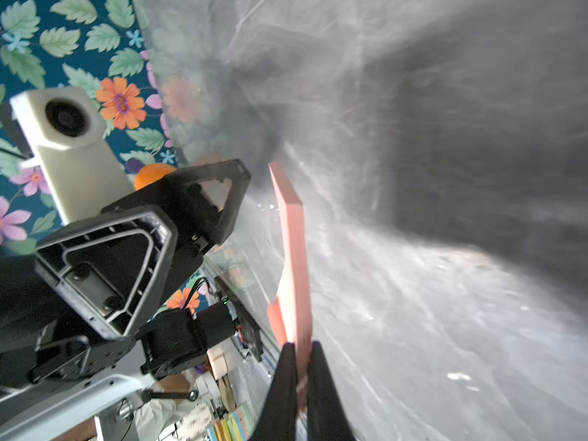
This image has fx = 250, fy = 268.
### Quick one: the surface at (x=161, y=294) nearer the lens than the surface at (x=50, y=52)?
Yes.

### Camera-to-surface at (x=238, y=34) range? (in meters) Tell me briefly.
About 0.198 m from the camera.

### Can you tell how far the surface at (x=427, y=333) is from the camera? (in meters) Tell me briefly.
Approximately 0.130 m.

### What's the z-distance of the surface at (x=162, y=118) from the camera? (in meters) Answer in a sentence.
The surface at (x=162, y=118) sits about 0.613 m away.

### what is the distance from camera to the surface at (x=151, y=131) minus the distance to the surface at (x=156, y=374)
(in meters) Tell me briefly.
About 0.253 m further away.

